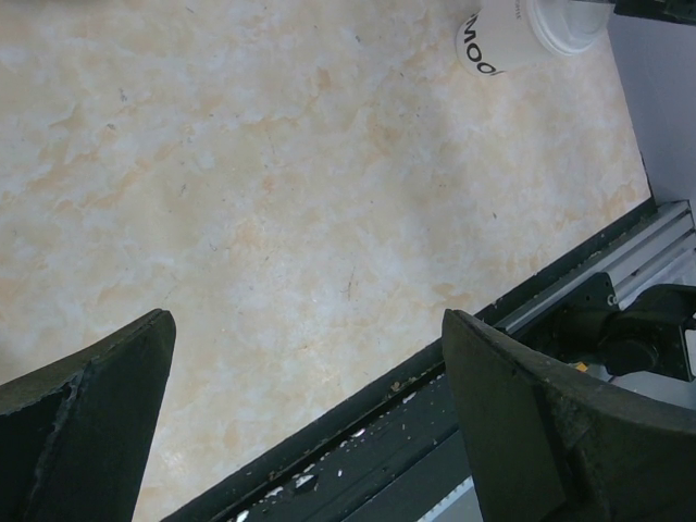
Q1. In a horizontally flipped, selfie-style version of this photo, is the cup on the right or left?
(A) left
(B) right
A1. A

Q2. Suppose a robot must pull the cup, not push it, so it ends up further off-centre in the image. Which side of the cup should the gripper hold, right or left?
(A) left
(B) right
A2. B

Q3. Would the NumPy slice img[:, :img.shape[1] // 2] include the lid?
(A) yes
(B) no
A3. B

